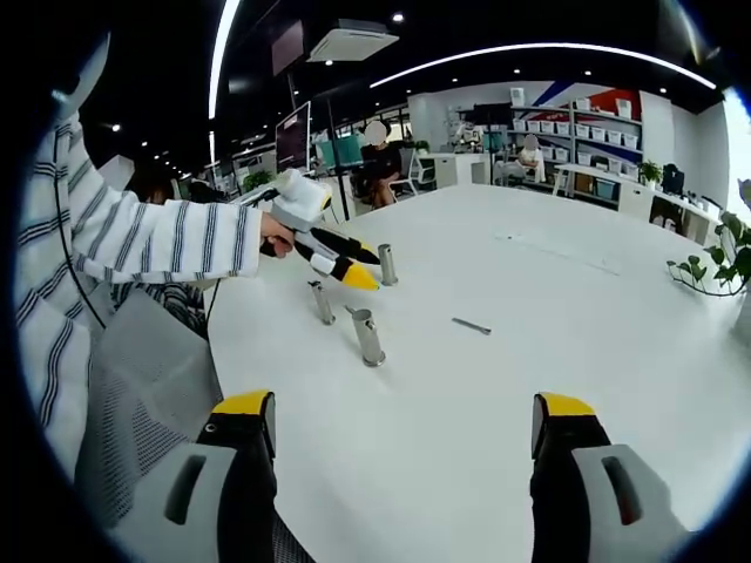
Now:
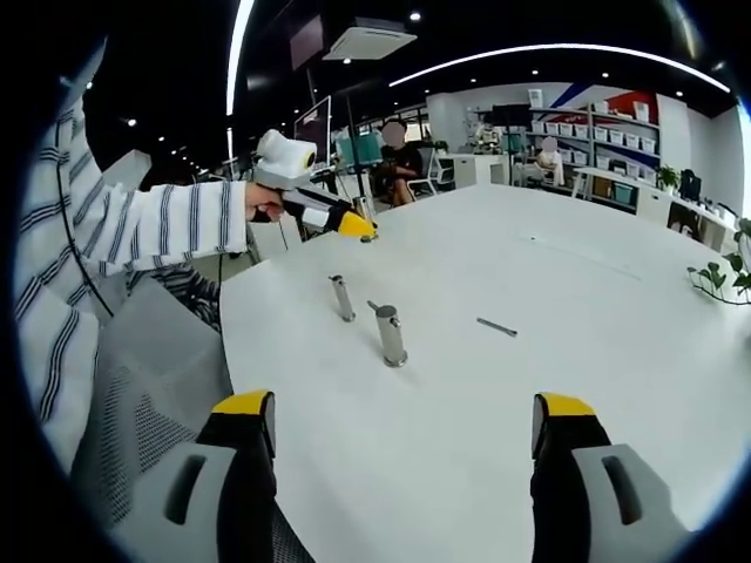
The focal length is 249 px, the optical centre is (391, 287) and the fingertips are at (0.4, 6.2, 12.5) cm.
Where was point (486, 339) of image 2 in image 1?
[462, 339]
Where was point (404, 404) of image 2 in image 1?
[383, 402]
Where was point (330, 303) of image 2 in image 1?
[310, 307]
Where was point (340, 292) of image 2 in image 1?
[320, 297]
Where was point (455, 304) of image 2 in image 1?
[432, 304]
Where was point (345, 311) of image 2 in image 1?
[325, 314]
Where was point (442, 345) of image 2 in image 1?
[419, 345]
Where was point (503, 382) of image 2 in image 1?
[479, 380]
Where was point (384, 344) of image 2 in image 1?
[362, 345]
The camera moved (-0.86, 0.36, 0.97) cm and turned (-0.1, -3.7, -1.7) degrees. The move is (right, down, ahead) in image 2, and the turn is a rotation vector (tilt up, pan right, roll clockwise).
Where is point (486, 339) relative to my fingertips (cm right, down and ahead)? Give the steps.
Match in image 1: (462, 339)
Lens distortion: small
With the camera's turn undone = (462, 339) rotated by (0.1, 3.7, 1.7) degrees = (478, 342)
Shift in x = 478 − 486 = -8 px, too small to triangulate
Depth ≈ 25.9 cm
Right of the camera ≈ 10.5 cm
Down from the camera ≈ 5.9 cm
From the fingertips = (right, down, depth) − fingertips = (10.5, 5.9, 25.9) − (0.4, 6.2, 12.5) = (10.1, -0.3, 13.4) cm
Between the fingers? no
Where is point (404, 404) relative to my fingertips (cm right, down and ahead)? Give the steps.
Match in image 1: (383, 402)
Lens distortion: small
With the camera's turn undone = (383, 402) rotated by (0.1, 3.7, 1.7) degrees = (396, 401)
Shift in x = 396 − 404 = -8 px, too small to triangulate
Depth ≈ 20.9 cm
Right of the camera ≈ 1.1 cm
Down from the camera ≈ 10.6 cm
From the fingertips = (right, down, depth) − fingertips = (1.1, 10.6, 20.9) − (0.4, 6.2, 12.5) = (0.7, 4.4, 8.4) cm
Between the fingers? no
